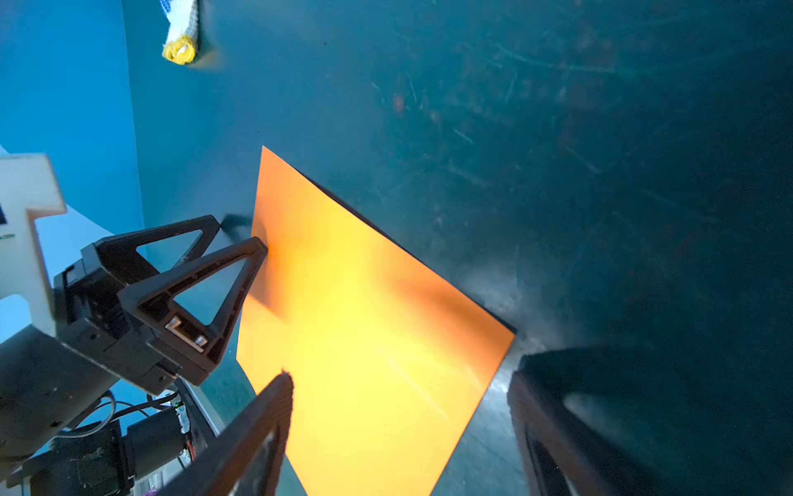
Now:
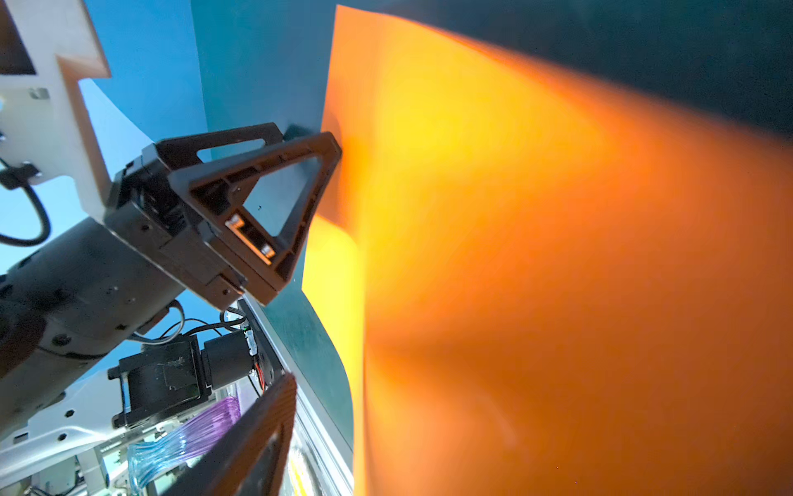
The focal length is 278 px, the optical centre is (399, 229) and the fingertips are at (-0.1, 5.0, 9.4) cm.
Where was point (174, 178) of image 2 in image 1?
[123, 296]
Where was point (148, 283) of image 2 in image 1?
[87, 381]
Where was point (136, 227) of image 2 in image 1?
[85, 337]
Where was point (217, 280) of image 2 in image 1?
[153, 369]
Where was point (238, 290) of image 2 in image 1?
[173, 376]
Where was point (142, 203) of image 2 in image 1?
[89, 314]
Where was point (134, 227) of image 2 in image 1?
[83, 337]
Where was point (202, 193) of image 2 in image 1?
[147, 304]
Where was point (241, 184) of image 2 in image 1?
[180, 291]
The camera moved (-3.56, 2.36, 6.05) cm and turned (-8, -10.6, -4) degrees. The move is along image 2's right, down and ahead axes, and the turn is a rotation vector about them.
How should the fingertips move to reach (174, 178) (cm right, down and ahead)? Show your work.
Same point in image 1: (123, 296)
Lens distortion: small, but non-square pixels can throw off triangulation
Depth by eye ≈ 10.7 cm
Right of the camera ≈ -8.7 cm
Down from the camera ≈ -1.8 cm
From the fingertips = (right, down, depth) - fingertips = (-8.7, -1.8, 10.7) - (-0.1, 5.0, 9.4) = (-8.6, -6.8, 1.3) cm
Would the fingertips close on that exact spot? no
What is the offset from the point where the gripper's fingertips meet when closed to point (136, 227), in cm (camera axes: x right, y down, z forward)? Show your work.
Same point in image 1: (85, 337)
Lens distortion: small, but non-square pixels can throw off triangulation
Depth by eye ≈ 11.0 cm
Right of the camera = (x - centre x) · depth / focal length = (136 - 399) · 11.0 / 278 = -10.4 cm
Down from the camera = (y - centre y) · depth / focal length = (227 - 229) · 11.0 / 278 = -0.1 cm
From the fingertips = (right, down, depth) - fingertips = (-10.4, -0.1, 11.0) - (-0.1, 5.0, 9.4) = (-10.3, -5.1, 1.6) cm
Would the fingertips close on that exact spot? no
